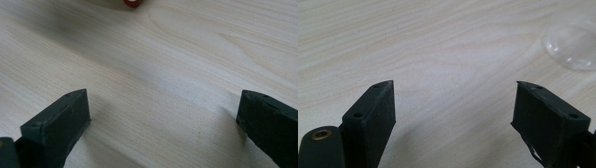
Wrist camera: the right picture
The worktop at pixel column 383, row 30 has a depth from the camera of 6.0 inches.
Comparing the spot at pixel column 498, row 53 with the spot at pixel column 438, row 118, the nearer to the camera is the spot at pixel column 438, row 118.
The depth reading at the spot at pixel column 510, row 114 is 4.8 inches.
